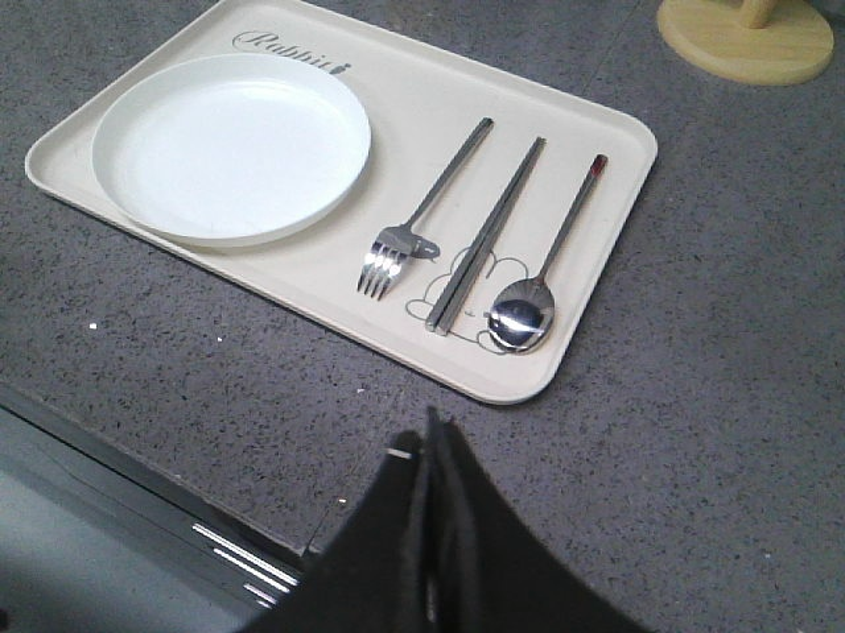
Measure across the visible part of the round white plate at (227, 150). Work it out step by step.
Actual size ≈ 18.4 cm
Opposite edges: (92, 158), (370, 141)
Size in the image = sqrt((370 - 92)^2 + (158 - 141)^2) = 279 px
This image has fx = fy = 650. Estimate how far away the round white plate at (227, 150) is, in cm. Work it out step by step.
Depth = focal length * actual size / size in the image = 650 * 18.4 / 279 = 42.9 cm
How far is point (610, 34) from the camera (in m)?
0.567
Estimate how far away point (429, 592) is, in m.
0.096
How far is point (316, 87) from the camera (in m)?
0.484
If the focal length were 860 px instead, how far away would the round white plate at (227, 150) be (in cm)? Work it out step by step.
Depth = focal length * actual size / size in the image = 860 * 18.4 / 279 = 56.7 cm
